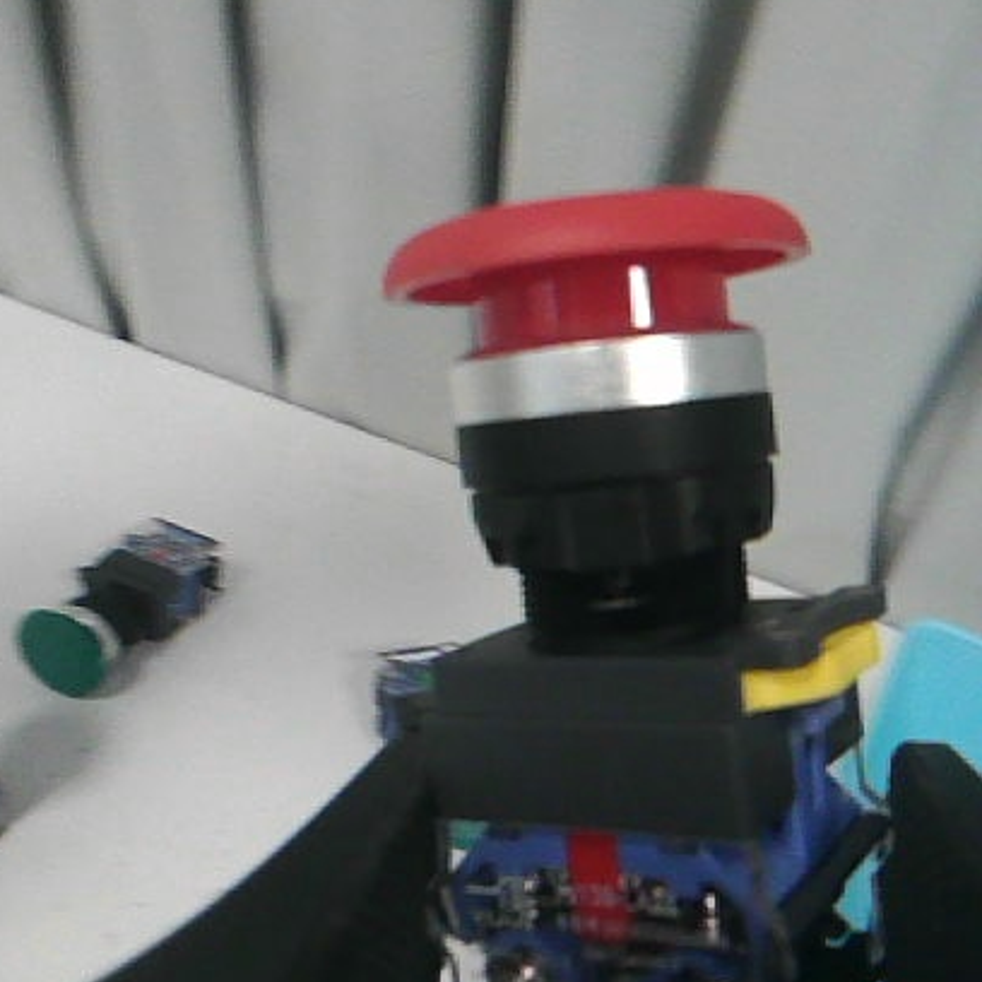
Before I do anything, I need to know how wide the green button at 63,651 is.

3.6 centimetres.

